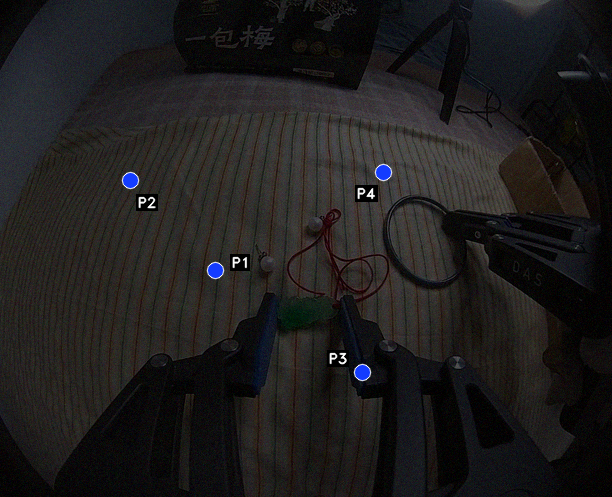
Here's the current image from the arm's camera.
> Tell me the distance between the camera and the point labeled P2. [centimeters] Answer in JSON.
{"answer_cm": 13.9}
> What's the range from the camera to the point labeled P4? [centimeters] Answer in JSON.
{"answer_cm": 17.2}
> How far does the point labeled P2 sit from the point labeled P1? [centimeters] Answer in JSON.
{"answer_cm": 10.5}
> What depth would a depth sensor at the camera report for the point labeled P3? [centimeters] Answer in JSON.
{"answer_cm": 6.8}
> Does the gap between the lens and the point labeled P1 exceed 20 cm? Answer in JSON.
{"answer": false}
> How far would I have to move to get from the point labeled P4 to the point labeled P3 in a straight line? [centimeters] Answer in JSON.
{"answer_cm": 14.9}
